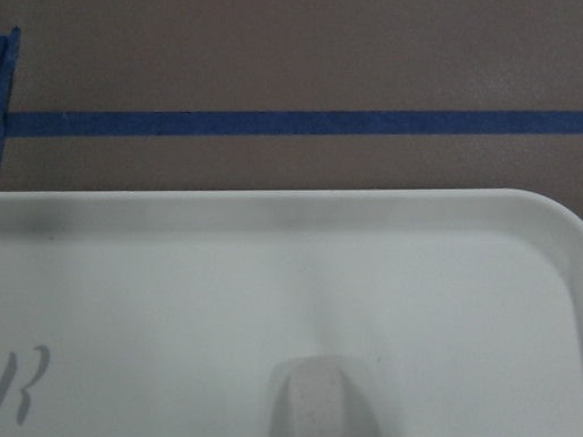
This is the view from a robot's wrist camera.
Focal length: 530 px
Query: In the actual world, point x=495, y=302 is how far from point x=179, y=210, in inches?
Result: 4.5 in
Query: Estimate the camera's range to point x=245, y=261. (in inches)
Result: 7.2 in
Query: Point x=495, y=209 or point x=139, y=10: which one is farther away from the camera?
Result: point x=139, y=10
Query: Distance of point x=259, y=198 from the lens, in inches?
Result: 7.0 in
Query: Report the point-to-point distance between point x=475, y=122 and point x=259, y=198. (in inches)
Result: 3.6 in
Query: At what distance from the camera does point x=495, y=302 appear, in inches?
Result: 7.1 in
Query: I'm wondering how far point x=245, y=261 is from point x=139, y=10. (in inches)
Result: 4.5 in
